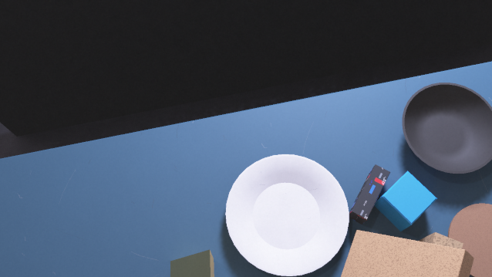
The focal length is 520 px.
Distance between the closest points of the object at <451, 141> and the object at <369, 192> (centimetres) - 3.9 centimeters
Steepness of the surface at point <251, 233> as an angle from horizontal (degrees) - 28°
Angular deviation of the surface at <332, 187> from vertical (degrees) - 64°
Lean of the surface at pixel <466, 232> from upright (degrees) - 90°
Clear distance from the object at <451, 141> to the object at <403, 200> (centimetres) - 2.9 centimeters
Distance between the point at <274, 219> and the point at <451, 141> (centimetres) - 25.8 centimeters
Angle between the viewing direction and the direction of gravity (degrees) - 20°
